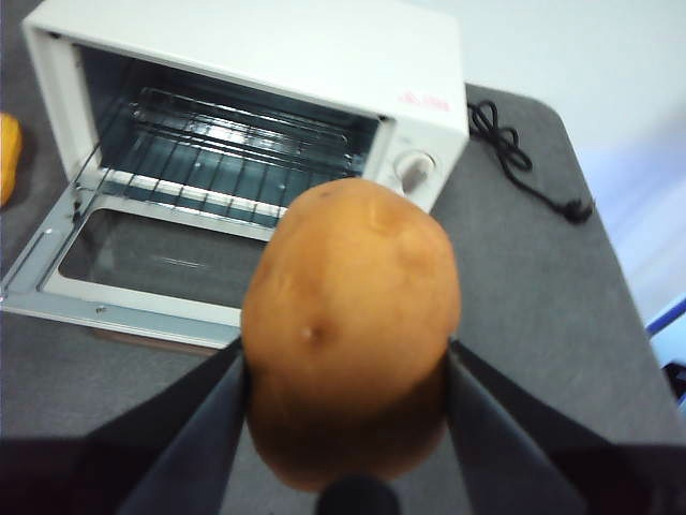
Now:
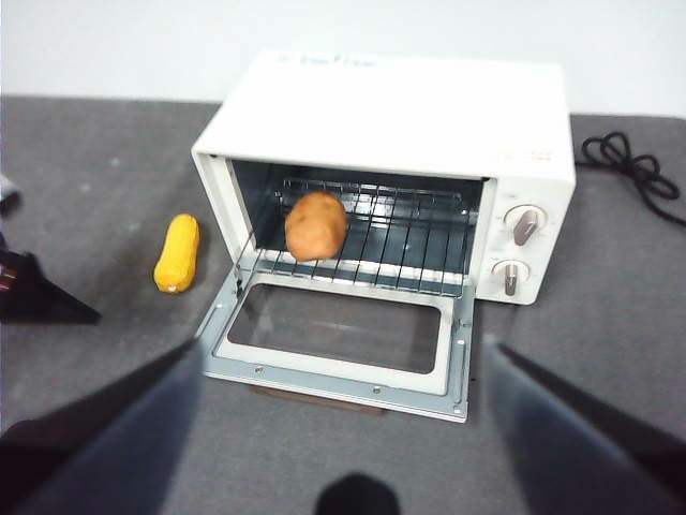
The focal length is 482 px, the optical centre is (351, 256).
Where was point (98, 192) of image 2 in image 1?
out of view
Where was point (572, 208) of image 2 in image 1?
hidden
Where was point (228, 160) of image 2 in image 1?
[76, 45]
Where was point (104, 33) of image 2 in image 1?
out of view
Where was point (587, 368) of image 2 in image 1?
hidden
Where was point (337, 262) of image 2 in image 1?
[205, 194]
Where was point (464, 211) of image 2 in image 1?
[348, 156]
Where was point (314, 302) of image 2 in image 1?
[173, 237]
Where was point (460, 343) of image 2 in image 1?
hidden
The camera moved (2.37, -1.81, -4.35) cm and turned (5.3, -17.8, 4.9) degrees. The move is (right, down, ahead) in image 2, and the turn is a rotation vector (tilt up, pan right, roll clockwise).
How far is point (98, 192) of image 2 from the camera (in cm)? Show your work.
In image 1: out of view, so can't triangulate
Depth: about 75.8 cm
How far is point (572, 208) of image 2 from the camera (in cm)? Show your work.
In image 1: hidden, so can't triangulate
Depth: about 67.7 cm
